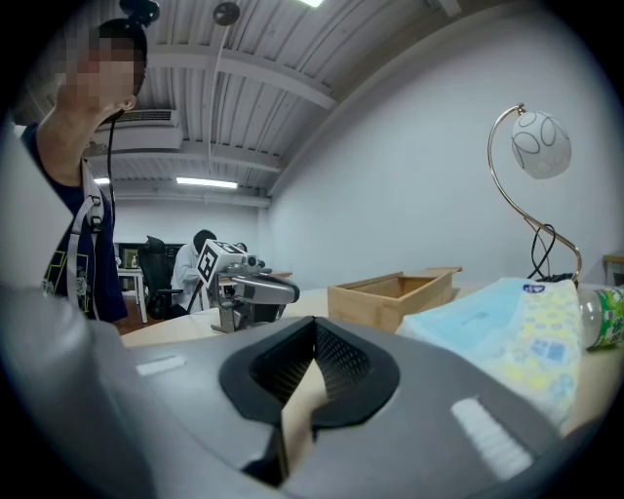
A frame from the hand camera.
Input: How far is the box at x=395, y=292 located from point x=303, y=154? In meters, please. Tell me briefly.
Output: Straight line: 2.59 m.
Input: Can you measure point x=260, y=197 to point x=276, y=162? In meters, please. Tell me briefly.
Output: Around 1.36 m.
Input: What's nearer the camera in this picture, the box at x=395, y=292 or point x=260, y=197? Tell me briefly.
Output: Should be the box at x=395, y=292.
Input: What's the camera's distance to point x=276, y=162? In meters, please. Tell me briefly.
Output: Roughly 2.83 m from the viewpoint.
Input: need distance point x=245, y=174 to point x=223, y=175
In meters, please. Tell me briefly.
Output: Roughly 0.56 m in a straight line.
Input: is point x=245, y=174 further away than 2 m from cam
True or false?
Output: true
